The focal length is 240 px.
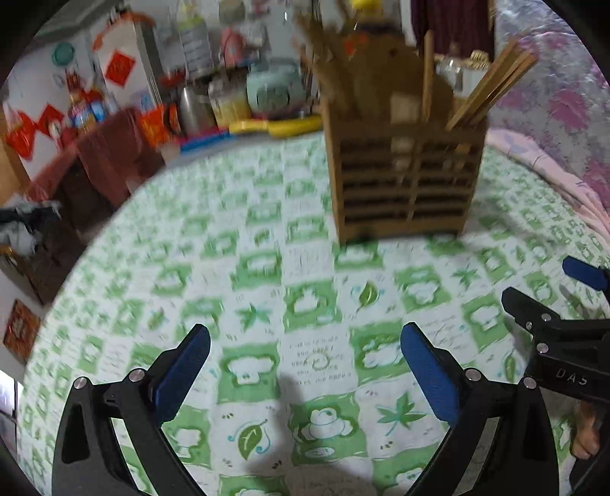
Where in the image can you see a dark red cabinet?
(99, 152)

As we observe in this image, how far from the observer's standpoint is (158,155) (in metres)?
1.653

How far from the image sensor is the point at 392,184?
0.591 feet

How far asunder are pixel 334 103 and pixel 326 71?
26 millimetres

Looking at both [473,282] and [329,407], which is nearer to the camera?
[329,407]

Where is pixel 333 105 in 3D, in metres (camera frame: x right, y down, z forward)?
(0.019, -0.107, 0.136)

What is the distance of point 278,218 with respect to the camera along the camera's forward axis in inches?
10.49

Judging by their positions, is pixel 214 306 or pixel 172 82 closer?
pixel 214 306

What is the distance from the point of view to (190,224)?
11.26 inches

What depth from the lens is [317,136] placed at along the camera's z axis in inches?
19.12

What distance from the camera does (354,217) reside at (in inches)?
8.01

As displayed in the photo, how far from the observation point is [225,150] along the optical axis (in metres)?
0.544

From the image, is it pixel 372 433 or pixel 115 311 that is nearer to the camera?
pixel 372 433

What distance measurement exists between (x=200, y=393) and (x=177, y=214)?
27.1 centimetres

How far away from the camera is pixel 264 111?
28.08 inches

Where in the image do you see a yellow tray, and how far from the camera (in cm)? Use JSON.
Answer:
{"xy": [274, 126], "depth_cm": 52.9}

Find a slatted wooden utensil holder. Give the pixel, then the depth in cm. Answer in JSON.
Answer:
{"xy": [404, 179], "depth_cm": 17.8}

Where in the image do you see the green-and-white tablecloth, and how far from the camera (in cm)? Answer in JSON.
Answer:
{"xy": [267, 290], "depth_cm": 19.3}

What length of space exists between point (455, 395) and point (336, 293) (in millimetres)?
130

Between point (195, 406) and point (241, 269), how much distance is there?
0.422 feet

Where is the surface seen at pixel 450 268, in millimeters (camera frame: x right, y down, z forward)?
(130, 8, 183)
